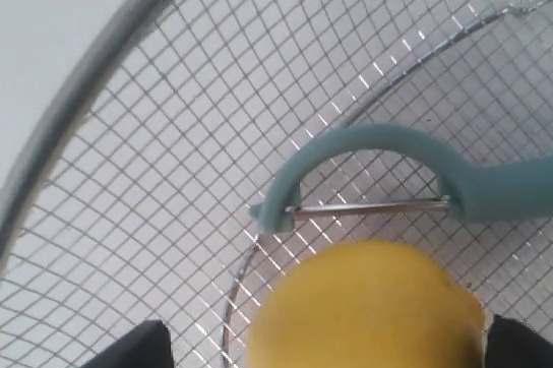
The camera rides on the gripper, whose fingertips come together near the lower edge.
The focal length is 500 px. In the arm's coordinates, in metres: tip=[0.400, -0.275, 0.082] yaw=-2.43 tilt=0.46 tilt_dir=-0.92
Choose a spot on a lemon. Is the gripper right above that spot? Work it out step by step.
Lemon: pixel (361, 351)
Going straight down, the gripper lands at: (330, 354)
Gap right in the picture ≈ 0.006 m
Gap up in the picture ≈ 0.003 m
Picture right, in the arm's axes = (cos(yaw), sin(yaw)) = (cos(-2.43), sin(-2.43)) = (-0.757, -0.653)
Picture up, in the arm's axes = (-sin(yaw), cos(yaw)) = (0.653, -0.757)
Move = gap right × picture right + gap up × picture up = 0.006 × (-0.757, -0.653) + 0.003 × (0.653, -0.757) = (-0.003, -0.006) m
New position = tip + move = (0.400, -0.275) + (-0.003, -0.006) = (0.397, -0.281) m
Distance to move = √((-0.003)² + (-0.006)²) = 0.007 m
Lined up (within 0.02 m)? 0.007 < 0.02, so yes
